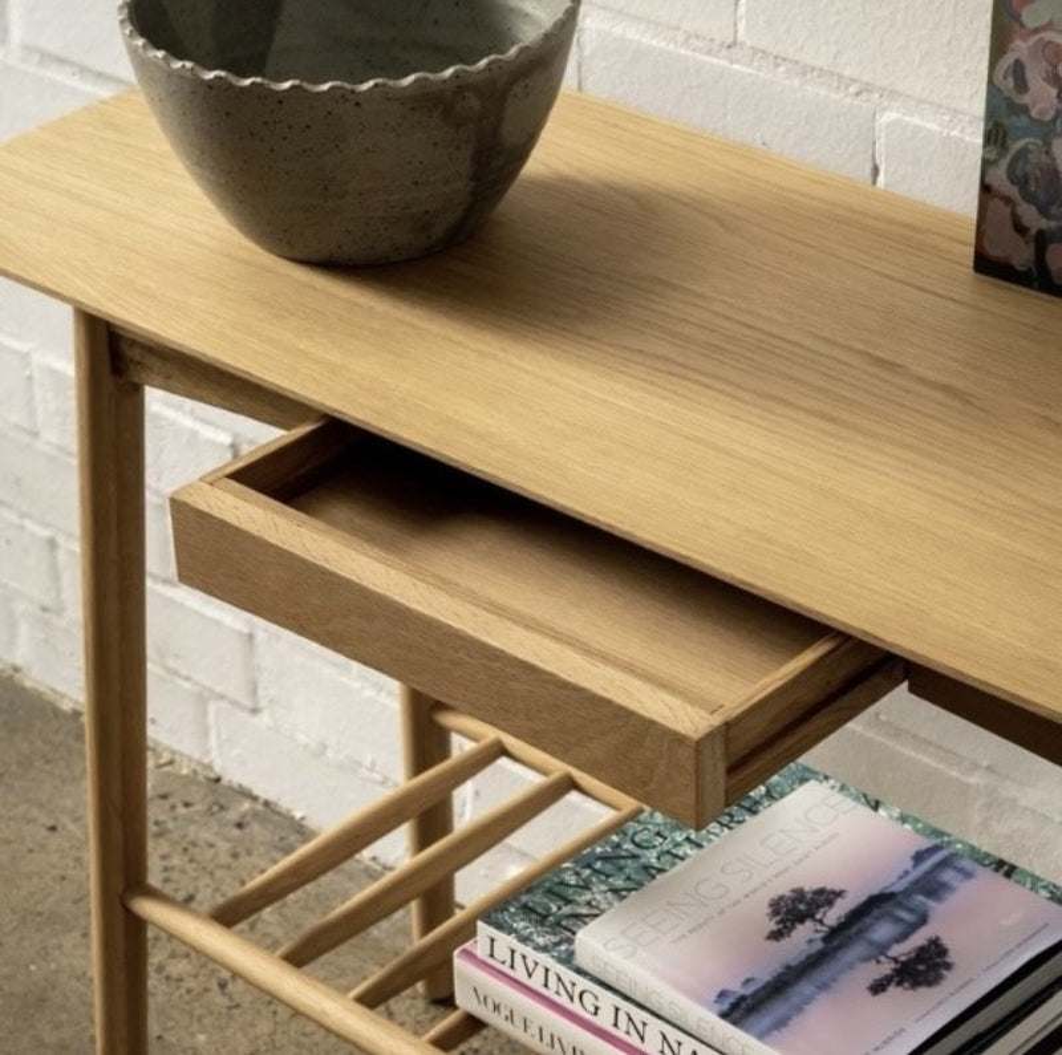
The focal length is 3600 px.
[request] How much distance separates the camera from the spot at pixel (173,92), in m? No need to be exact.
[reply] 2.6 m
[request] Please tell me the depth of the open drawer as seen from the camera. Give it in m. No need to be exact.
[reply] 2.4 m
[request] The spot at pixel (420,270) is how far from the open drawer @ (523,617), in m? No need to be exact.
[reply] 0.4 m
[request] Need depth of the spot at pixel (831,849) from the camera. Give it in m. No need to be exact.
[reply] 2.9 m
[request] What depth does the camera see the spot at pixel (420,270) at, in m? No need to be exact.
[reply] 2.7 m
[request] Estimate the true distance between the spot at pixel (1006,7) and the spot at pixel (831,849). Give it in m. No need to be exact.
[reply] 0.7 m
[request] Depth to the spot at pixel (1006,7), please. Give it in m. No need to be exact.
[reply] 2.6 m
